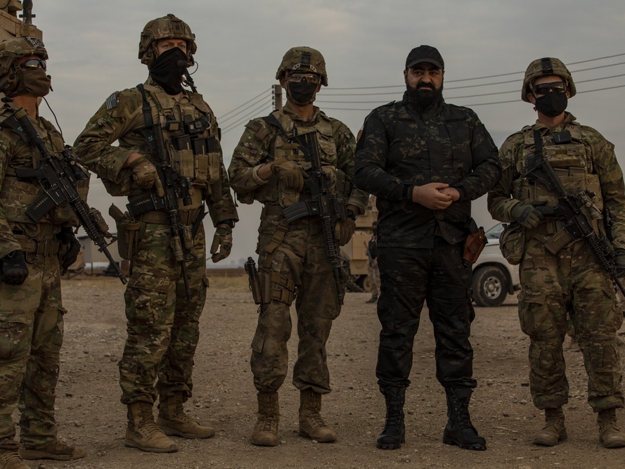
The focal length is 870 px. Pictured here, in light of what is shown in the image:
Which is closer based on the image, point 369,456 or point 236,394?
point 369,456

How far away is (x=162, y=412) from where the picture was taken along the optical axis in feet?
19.9

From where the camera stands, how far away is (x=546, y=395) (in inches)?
227

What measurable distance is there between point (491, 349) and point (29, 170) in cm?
687

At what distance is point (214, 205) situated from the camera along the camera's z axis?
20.2 feet

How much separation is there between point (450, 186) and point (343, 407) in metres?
2.47

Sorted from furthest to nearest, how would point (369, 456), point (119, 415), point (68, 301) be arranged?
point (68, 301) → point (119, 415) → point (369, 456)

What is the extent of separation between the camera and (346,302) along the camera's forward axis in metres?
18.6

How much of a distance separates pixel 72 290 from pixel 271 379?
16953mm

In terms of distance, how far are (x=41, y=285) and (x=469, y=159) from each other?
9.30 ft

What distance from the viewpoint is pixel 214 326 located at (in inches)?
520

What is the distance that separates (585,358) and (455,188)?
1451 millimetres

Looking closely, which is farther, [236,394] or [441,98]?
[236,394]

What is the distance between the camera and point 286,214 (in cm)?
583

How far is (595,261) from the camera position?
5730mm

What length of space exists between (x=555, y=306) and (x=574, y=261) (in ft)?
1.05

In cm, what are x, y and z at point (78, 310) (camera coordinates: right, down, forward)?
(-396, 128, 1468)

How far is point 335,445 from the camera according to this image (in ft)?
18.8

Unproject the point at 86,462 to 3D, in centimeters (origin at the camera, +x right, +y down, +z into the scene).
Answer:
(-139, 139, 532)

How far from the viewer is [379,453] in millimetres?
5491

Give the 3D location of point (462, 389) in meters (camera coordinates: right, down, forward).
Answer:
(0.98, 1.01, 5.69)

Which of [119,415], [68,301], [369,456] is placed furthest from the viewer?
[68,301]

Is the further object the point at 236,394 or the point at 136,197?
the point at 236,394
